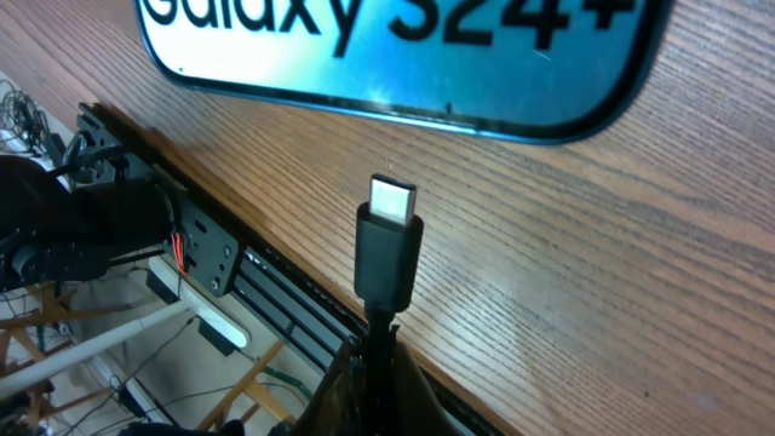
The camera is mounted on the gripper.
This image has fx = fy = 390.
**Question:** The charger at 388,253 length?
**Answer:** Around 3 centimetres

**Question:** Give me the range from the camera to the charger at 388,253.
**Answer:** Around 9 centimetres

